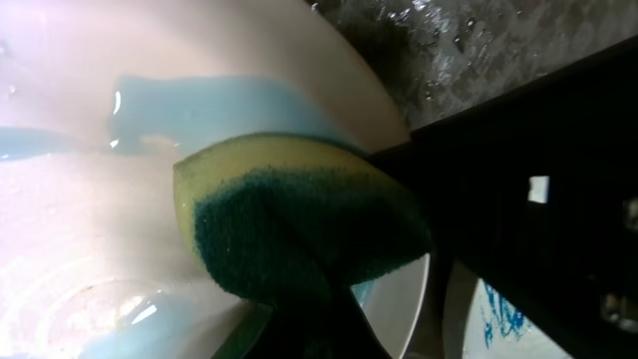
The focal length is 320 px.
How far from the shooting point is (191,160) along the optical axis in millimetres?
80

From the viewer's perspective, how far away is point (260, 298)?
7.5 cm

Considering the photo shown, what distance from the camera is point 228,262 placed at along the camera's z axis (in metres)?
0.075

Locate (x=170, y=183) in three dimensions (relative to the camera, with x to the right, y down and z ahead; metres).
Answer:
(-0.037, 0.001, 0.081)

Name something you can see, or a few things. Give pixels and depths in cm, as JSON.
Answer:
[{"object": "yellow-and-green sponge", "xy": [298, 229], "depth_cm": 7.6}]

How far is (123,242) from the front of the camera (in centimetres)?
8.2

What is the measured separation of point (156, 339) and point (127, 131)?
6.2 centimetres

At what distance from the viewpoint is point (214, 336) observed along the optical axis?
10.4 cm

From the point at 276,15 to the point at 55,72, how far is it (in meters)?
0.050

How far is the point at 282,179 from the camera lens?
74 mm

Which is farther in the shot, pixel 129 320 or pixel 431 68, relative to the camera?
pixel 431 68

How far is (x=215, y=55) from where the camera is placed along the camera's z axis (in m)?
0.075

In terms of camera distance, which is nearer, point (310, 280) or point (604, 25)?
point (310, 280)

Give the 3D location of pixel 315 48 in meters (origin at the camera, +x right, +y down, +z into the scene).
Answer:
(-0.001, -0.036, 0.089)

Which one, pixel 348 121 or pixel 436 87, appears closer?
pixel 348 121

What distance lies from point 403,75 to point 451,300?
10.9 centimetres

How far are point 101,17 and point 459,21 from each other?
0.343 feet

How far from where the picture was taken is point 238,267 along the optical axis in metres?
0.075
